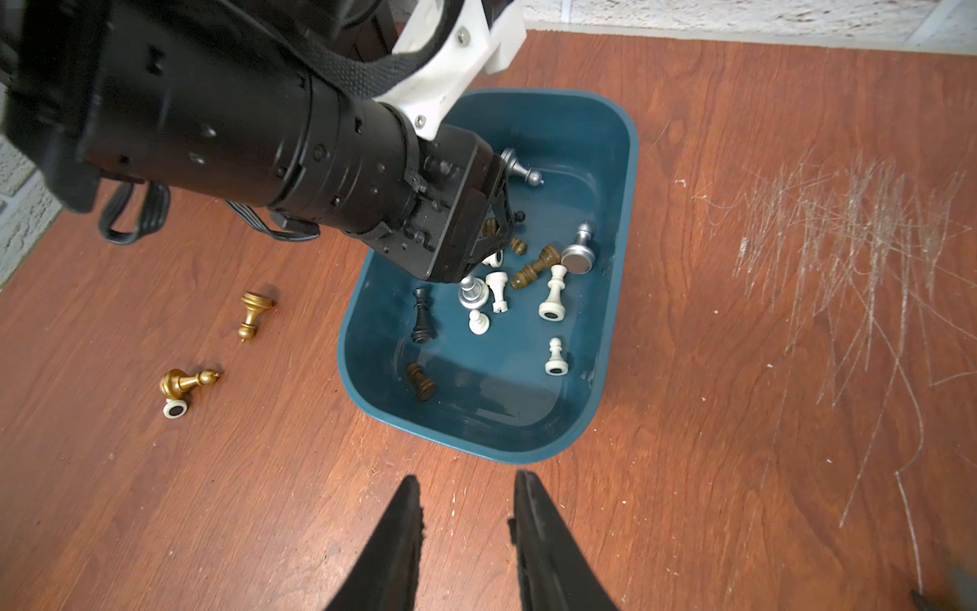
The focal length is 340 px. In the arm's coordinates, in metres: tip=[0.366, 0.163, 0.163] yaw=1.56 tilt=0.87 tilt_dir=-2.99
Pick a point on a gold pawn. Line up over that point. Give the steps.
Gold pawn: at (259, 304)
Spot straight below the gripper: (518, 471)
Offset right in the picture ≈ -0.228 m
Offset up in the picture ≈ 0.128 m
Picture right, in the arm's axes = (cos(yaw), sin(yaw)) = (cos(1.56), sin(1.56)) = (0.011, 1.000)
Picture up, in the arm's axes = (-sin(yaw), cos(yaw)) = (-1.000, 0.011)
Move = offset right × picture right + offset up × picture up = -0.228 × (0.011, 1.000) + 0.128 × (-1.000, 0.011) = (-0.131, -0.227) m
Target = tip + move = (0.366, 0.163) + (-0.131, -0.227) = (0.235, -0.064) m
Length of the move = √((-0.131)² + (-0.227)²) = 0.262 m
Lined up before the move (within 0.02 m)? 0.262 ≥ 0.02, so no
